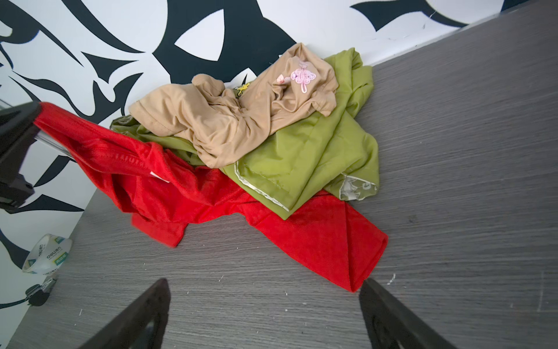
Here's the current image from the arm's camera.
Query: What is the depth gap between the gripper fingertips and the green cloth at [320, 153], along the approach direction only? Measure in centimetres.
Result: about 15.9 cm
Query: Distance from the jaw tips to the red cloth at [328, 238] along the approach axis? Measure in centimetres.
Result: about 10.0 cm
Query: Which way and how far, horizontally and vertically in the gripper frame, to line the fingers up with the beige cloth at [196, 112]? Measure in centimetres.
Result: 9.7 cm to the left, then 3.8 cm up
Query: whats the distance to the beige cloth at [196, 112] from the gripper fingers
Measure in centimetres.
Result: about 24.5 cm
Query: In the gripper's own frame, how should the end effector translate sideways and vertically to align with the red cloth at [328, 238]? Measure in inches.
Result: 2.7 in to the right, then 2.6 in down
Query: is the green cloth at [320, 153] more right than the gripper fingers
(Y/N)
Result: Y
